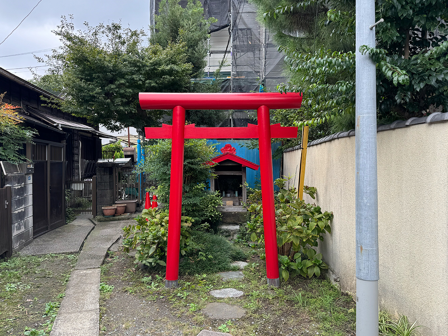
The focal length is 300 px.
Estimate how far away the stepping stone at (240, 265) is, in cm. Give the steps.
Endpoints: (230, 263), (246, 265)
True span ~ 27.5 cm
Span in the image = sqrt((246 - 230)**2 + (265 - 263)**2) = 16 px
Depth = focal length * true span / span in the image = 300 * 27.5 / 16 = 515.6 cm
